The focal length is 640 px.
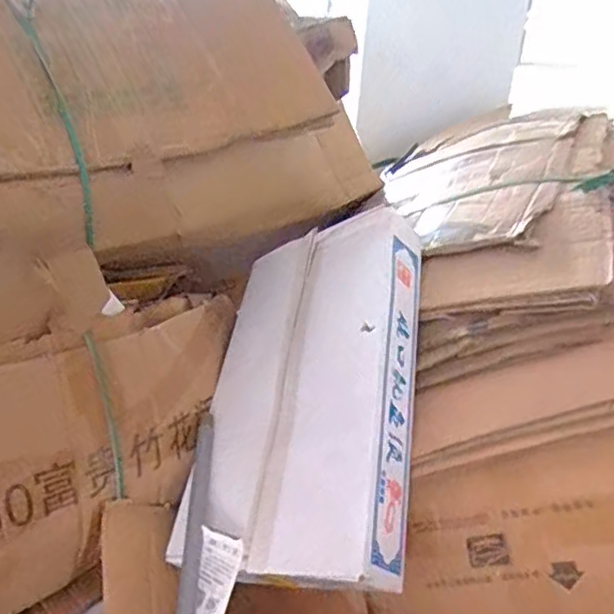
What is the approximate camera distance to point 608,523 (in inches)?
25.02

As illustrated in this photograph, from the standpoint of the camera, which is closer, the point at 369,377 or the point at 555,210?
the point at 369,377

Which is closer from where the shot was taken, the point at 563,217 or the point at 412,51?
the point at 563,217

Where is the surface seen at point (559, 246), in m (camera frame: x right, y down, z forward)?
(0.319, -0.076, 0.801)

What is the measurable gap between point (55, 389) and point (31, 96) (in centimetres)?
35.6

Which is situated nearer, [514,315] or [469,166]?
[514,315]

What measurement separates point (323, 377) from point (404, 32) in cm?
133.2

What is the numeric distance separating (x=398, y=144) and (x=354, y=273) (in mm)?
1224

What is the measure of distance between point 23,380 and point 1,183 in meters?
0.21

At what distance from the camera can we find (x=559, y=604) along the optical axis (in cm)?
64.5

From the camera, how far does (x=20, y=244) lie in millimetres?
670

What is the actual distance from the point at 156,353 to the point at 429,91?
139.7 centimetres

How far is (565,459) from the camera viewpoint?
0.66 meters

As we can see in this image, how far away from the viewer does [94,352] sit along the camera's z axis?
0.69 metres

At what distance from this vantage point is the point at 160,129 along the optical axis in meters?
0.80

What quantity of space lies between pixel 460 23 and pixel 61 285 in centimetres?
149.2

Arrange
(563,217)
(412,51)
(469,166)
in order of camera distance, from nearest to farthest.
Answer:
(563,217) < (469,166) < (412,51)

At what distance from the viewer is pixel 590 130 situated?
1089 mm

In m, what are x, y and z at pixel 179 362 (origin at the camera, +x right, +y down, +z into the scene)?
(-0.161, 0.070, 0.805)

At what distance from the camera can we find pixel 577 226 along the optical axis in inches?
32.34

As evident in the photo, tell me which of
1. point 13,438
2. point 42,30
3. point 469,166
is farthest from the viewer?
point 469,166

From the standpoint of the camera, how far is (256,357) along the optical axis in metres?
0.85

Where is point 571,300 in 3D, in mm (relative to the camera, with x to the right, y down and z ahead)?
(302, -7, 725)
